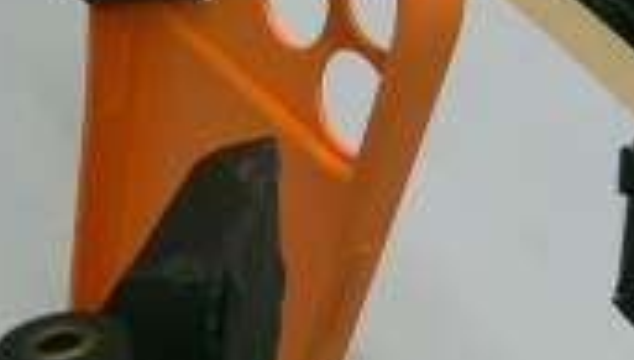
farther of point [205, 209] and point [350, 231] = point [350, 231]
farther of point [417, 102] and point [305, 332] = point [305, 332]
farther of point [268, 235] and point [176, 68] = point [176, 68]
point [68, 183] distance from viewpoint (meters) = 0.282
dist point [68, 183] to point [350, 231] (meters) = 0.184
real distance point [305, 332] to point [205, 209] (meters) = 0.062
